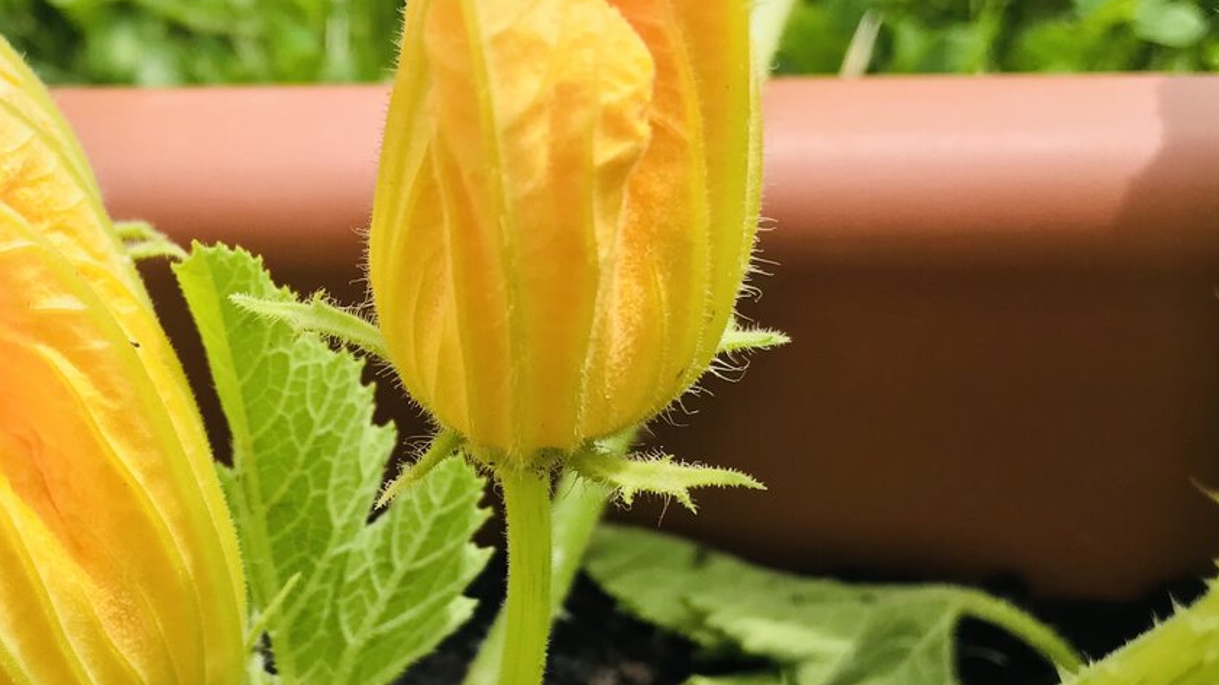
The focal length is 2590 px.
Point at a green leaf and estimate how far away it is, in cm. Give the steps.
Pixel: (326, 503)
Endpoints: (229, 248), (391, 679)
Size in the image = √((391 − 229)² + (679 − 248)²) = 460 px
Actual size ≈ 7.0 cm
Depth = focal length × actual size ÷ size in the image = 2590 × 7.0 ÷ 460 = 39.4 cm
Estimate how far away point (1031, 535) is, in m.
0.523
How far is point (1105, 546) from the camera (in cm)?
52.2
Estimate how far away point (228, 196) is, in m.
0.481
